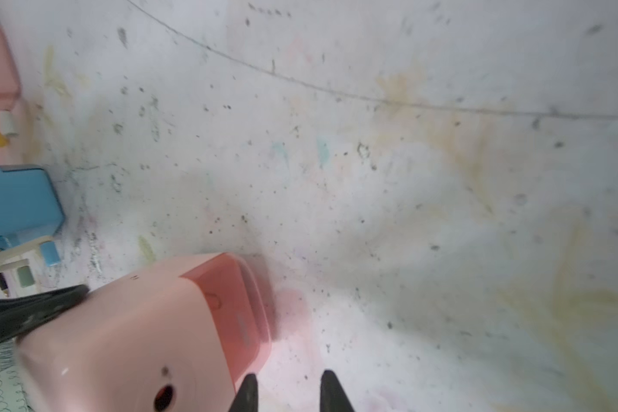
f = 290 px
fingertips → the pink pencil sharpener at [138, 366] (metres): 0.048
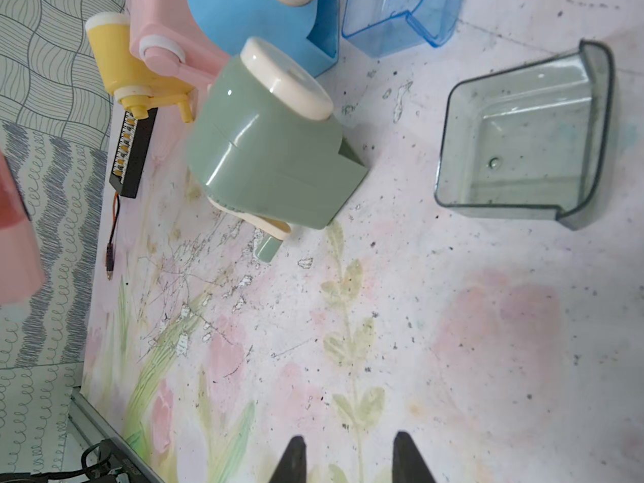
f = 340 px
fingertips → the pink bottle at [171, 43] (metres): 0.321
